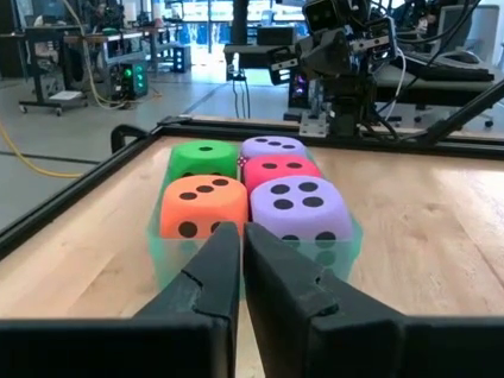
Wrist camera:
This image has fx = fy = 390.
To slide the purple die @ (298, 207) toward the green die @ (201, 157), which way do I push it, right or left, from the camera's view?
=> left
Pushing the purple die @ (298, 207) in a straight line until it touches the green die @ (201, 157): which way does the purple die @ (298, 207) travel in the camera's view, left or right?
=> left
